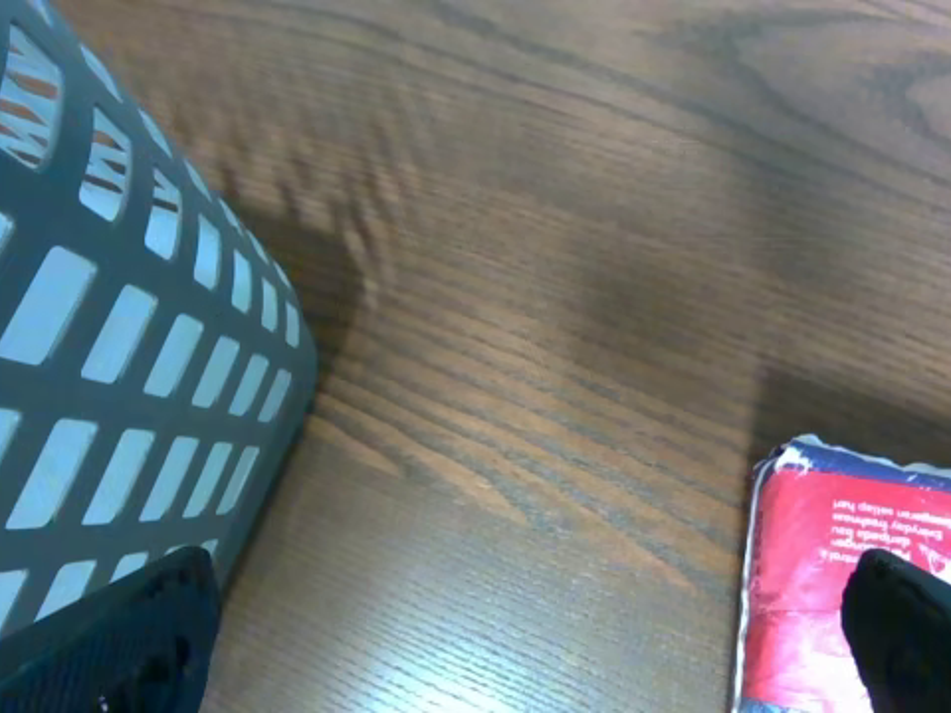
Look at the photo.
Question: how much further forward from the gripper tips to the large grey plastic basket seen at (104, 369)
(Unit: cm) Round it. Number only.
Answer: 6

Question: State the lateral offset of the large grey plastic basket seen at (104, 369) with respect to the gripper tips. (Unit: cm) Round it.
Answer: 10 to the left

